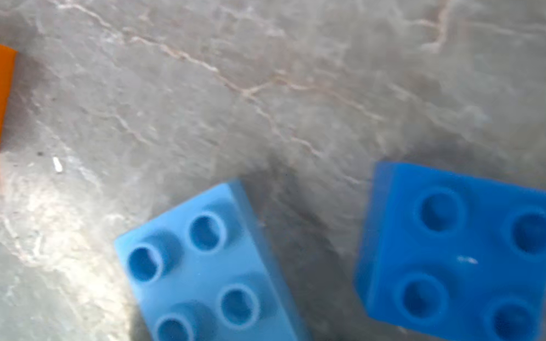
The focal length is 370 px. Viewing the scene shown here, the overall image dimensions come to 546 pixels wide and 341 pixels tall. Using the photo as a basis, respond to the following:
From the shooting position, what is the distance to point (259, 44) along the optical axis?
0.332 ft

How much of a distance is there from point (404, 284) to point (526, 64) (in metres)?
0.061

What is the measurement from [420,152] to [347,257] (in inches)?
1.24

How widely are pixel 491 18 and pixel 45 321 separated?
147 millimetres

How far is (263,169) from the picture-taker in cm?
10.2

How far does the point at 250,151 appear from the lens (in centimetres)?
10.2

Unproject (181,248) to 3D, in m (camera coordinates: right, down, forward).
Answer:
(-0.021, 0.016, 0.082)

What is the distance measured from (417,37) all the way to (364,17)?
0.014m

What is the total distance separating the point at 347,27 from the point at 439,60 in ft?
0.079

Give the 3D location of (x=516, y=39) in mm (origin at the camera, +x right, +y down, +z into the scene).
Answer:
(58, -30, 98)

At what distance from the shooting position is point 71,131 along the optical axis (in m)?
0.105

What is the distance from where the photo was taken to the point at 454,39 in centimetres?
9.9

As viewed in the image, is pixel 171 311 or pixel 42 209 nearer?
pixel 171 311

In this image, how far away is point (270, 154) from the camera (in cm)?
10.2

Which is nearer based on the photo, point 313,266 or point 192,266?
point 192,266

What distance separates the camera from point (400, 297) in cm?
7.8

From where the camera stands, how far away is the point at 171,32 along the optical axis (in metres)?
0.102

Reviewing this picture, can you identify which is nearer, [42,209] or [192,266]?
[192,266]

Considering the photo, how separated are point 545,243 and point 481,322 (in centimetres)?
1.8

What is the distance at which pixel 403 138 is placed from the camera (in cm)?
10.0

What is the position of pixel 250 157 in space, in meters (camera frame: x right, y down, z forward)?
(-0.007, -0.004, 0.102)
